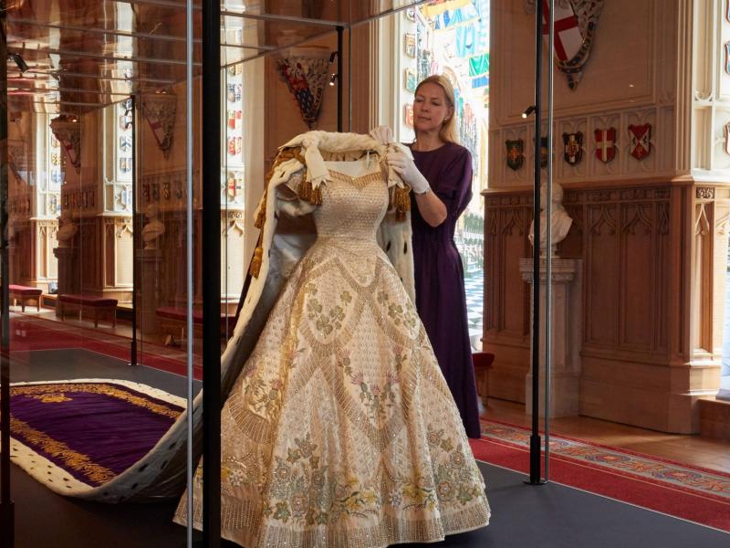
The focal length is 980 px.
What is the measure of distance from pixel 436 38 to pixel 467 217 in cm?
75

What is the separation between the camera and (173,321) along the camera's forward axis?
2.33m

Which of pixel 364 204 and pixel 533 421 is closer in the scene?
pixel 364 204

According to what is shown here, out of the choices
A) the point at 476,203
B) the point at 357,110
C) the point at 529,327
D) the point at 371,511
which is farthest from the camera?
the point at 529,327

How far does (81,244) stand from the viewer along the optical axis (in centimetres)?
246

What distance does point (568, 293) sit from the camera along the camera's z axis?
6257 millimetres

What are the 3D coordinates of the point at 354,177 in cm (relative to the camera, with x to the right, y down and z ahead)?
(-4, -34, 351)

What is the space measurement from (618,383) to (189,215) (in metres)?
4.23

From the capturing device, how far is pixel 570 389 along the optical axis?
6.05 m

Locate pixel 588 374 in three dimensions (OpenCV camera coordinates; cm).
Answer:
(138, 62, 607)

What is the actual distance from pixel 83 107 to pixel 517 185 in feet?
12.9

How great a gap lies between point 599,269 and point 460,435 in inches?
121

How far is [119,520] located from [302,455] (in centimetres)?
66

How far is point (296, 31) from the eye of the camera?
137 inches

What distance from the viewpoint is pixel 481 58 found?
4.59m

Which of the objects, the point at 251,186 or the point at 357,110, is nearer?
the point at 251,186

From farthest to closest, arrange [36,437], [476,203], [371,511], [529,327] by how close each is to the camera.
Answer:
1. [529,327]
2. [476,203]
3. [371,511]
4. [36,437]

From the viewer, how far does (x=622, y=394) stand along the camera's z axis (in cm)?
592

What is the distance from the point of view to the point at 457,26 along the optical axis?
443 cm

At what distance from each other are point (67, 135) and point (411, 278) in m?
1.54

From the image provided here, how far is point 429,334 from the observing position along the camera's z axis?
3670 millimetres

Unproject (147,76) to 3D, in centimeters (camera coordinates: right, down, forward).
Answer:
(-52, -47, 233)

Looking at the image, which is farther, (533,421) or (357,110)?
(533,421)
